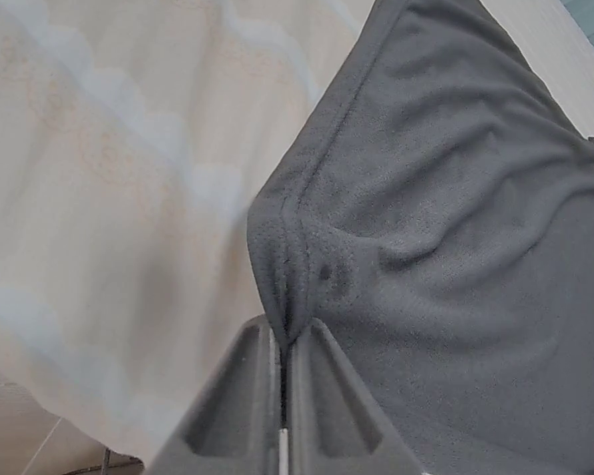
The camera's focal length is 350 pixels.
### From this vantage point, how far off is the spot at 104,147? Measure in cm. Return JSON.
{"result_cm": 10.6}

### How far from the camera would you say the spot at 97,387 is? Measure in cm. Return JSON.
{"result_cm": 10.4}

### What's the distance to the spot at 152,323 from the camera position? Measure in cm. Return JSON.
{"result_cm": 11.1}

